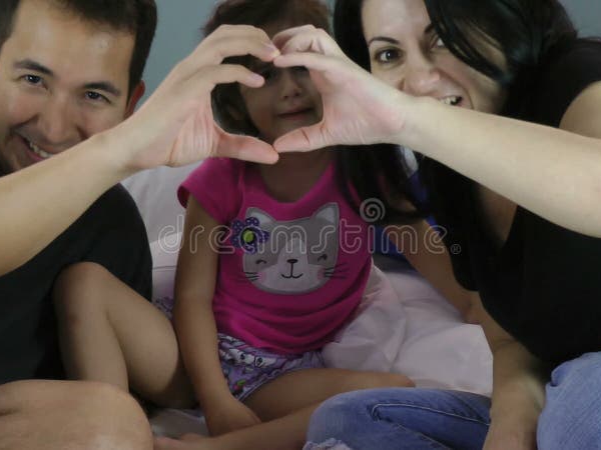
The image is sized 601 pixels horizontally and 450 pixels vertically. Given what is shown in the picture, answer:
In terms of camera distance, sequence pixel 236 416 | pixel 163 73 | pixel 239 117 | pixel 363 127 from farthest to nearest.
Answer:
pixel 163 73 → pixel 239 117 → pixel 236 416 → pixel 363 127

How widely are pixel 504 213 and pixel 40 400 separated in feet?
1.94

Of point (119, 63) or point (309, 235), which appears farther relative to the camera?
point (309, 235)

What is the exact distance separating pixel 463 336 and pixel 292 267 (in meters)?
0.30

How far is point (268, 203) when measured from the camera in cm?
133

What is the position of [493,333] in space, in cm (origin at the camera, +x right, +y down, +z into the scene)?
(25, 14, 102)

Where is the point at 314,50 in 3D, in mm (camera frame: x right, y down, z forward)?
(14, -176, 791)

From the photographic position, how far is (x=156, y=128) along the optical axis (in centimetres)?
77

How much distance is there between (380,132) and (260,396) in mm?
631

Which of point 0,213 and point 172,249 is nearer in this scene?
point 0,213

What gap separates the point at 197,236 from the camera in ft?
4.34

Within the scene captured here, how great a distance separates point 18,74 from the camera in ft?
3.40

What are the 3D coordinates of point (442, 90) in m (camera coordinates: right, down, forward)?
(0.17, -0.16, 0.93)

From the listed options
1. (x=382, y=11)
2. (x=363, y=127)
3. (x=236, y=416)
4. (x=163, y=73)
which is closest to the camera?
(x=363, y=127)

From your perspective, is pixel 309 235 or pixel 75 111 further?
pixel 309 235

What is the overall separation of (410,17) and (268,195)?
19.8 inches

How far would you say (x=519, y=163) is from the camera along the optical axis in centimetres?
66

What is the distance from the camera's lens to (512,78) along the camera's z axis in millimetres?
881

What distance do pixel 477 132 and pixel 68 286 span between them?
2.12 feet

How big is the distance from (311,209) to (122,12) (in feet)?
1.45

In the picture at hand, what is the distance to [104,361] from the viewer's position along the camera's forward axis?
3.55 feet

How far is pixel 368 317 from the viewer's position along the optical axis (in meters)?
1.33

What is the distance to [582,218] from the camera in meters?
0.66
